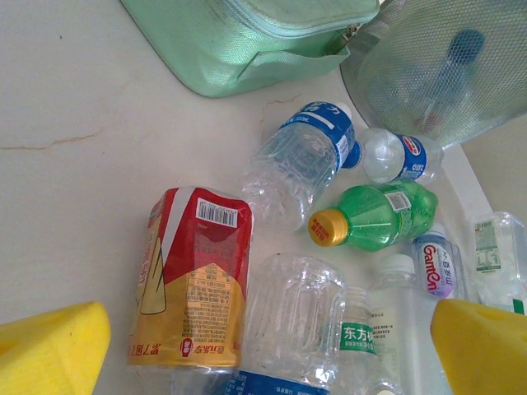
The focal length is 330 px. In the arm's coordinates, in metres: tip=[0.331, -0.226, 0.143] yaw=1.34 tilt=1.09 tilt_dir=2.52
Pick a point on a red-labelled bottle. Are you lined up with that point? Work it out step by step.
Red-labelled bottle: at (434, 265)
Going straight down, the gripper lands at: (176, 339)
Error right in the picture ≈ 0.254 m
Error up in the picture ≈ 0.079 m
Picture right, in the arm's axes = (cos(yaw), sin(yaw)) = (cos(1.34), sin(1.34)) = (0.229, 0.973)
Picture up, in the arm's axes = (-sin(yaw), cos(yaw)) = (-0.973, 0.229)
Move = error right * picture right + error up * picture up = 0.254 * (0.229, 0.973) + 0.079 * (-0.973, 0.229) = (-0.019, 0.265) m
Target = tip + move = (0.331, -0.226) + (-0.019, 0.265) = (0.312, 0.039) m
Distance to move = sqrt((-0.019)^2 + 0.265^2) = 0.266 m
Lined up (within 0.02 m)? 0.266 >= 0.02, so no
